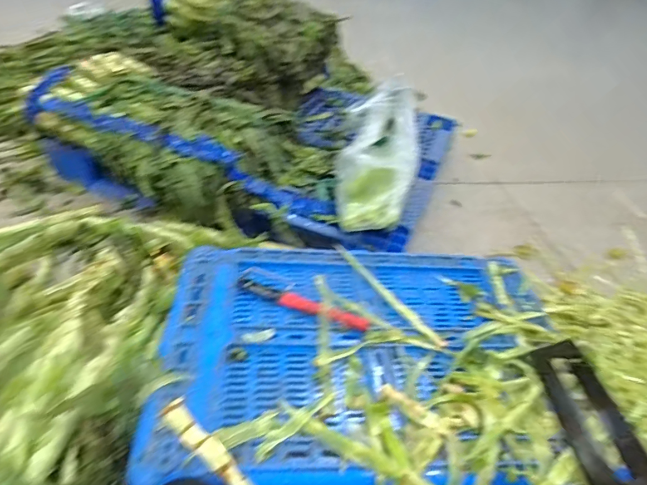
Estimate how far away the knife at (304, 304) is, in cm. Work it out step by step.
Edge pixels: (238, 282), (370, 326)
True size across the line of sight ≈ 21.1 cm
Size in pixels = √((370 - 238)² + (326 - 282)²) = 139 px
Focal length ≈ 430 px
Depth = focal length × true size / size in pixels = 430 × 21.1 / 139 = 65.3 cm
